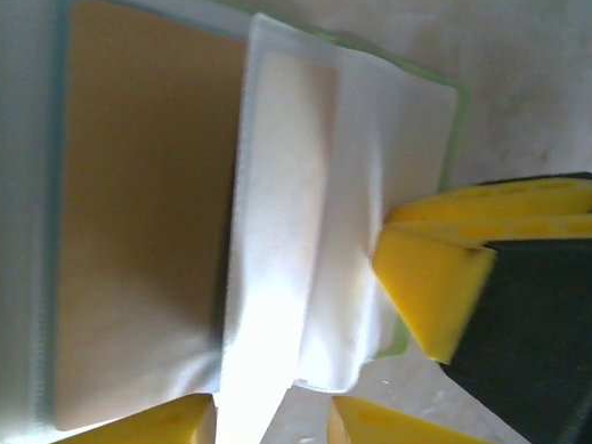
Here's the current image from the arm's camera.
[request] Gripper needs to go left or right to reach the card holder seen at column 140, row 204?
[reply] left
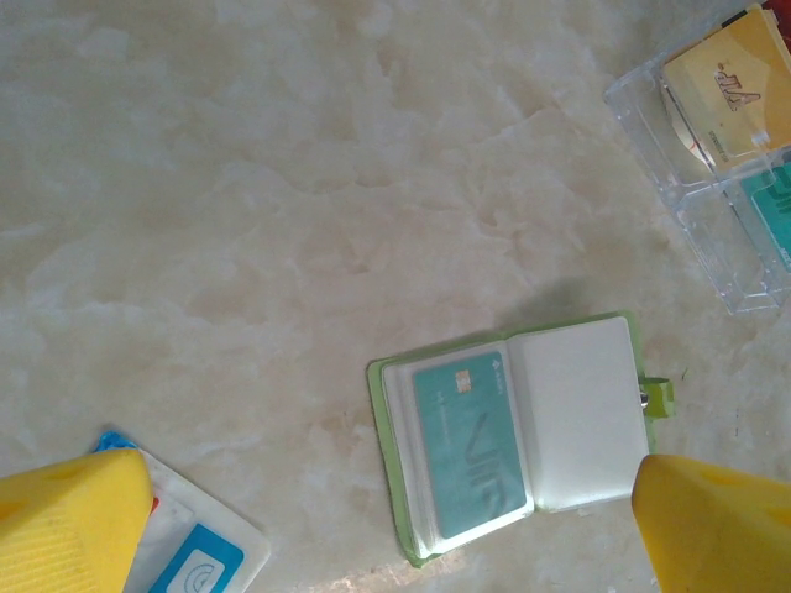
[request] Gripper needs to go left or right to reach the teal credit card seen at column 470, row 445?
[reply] right
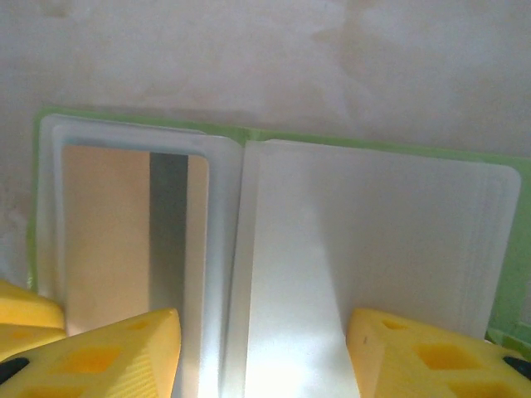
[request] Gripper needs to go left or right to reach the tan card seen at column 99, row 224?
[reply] left
